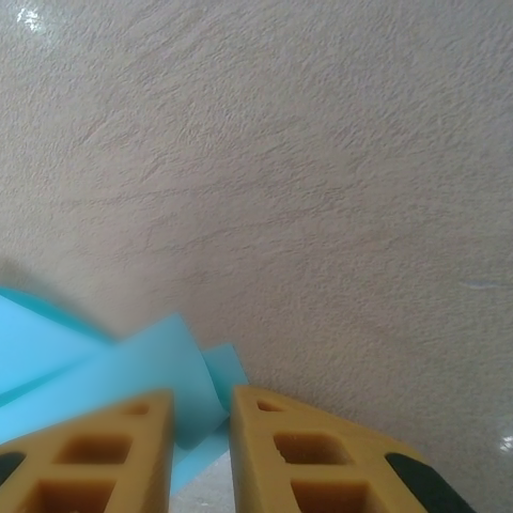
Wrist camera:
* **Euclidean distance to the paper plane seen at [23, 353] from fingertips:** 2 in
